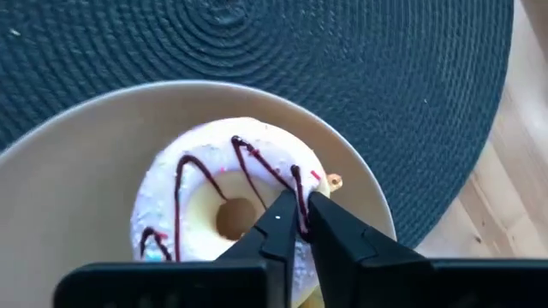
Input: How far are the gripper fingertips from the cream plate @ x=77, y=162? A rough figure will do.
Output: approx. 11 cm
